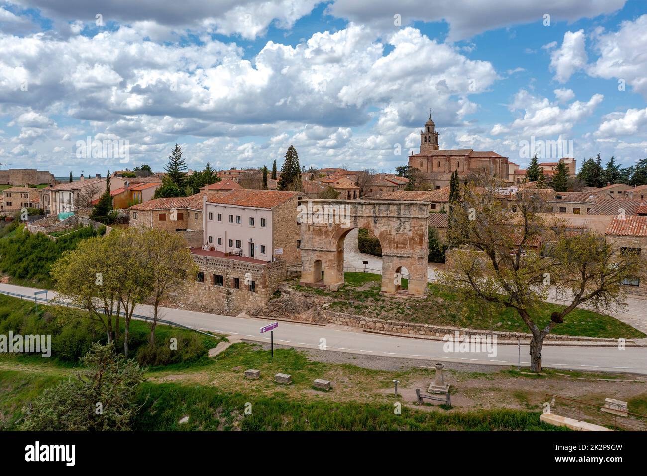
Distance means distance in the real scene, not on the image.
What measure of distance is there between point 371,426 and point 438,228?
3200cm

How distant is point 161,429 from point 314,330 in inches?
471

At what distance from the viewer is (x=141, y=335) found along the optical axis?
30.1m

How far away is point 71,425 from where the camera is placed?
1698 cm

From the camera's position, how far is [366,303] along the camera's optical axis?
103 ft

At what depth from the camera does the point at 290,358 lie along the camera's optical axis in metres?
24.2

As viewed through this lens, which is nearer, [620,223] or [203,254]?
[620,223]

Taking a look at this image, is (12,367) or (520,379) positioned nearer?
(520,379)

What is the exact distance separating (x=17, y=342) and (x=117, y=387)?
19.7 m

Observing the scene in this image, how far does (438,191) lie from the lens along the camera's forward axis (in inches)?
2456

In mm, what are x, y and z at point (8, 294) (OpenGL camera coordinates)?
(-28562, -5072, -41469)

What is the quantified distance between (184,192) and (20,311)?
30040 mm

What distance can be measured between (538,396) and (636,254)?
29.4 feet

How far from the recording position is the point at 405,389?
63.4 ft

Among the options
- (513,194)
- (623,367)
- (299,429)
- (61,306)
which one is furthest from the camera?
(513,194)

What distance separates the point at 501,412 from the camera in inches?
636

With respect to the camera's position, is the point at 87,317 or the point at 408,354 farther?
the point at 87,317

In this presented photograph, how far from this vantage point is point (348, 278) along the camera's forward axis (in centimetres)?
3712

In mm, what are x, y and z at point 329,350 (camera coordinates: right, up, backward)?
(348, -6271, -25578)

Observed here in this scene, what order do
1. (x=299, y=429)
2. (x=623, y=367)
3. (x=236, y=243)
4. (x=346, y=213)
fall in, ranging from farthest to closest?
1. (x=236, y=243)
2. (x=346, y=213)
3. (x=623, y=367)
4. (x=299, y=429)

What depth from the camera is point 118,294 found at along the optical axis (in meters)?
27.6

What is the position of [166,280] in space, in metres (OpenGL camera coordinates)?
(-9.94, -2.66, -28.97)

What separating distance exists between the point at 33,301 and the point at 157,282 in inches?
682
